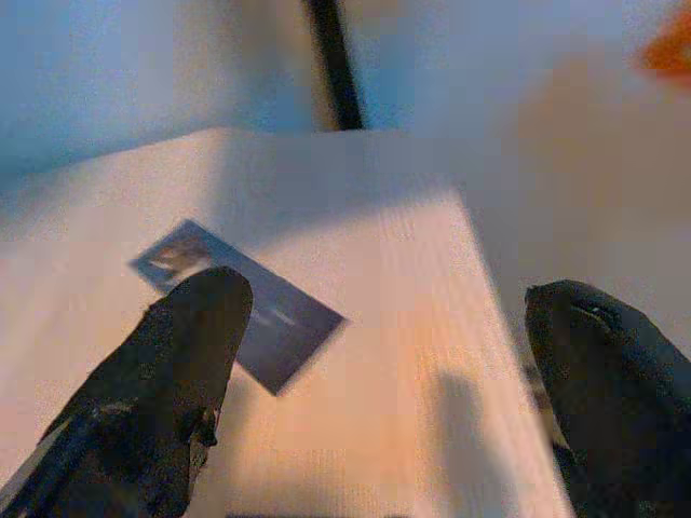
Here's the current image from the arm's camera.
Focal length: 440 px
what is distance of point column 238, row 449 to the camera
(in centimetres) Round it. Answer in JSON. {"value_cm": 15}
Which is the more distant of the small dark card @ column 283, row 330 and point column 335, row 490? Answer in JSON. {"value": "small dark card @ column 283, row 330"}
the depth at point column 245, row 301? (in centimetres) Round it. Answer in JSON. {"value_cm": 10}
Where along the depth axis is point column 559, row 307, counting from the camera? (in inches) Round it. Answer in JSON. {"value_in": 3}
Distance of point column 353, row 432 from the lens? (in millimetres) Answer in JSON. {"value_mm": 153}
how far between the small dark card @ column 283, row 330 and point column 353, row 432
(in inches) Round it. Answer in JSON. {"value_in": 2}
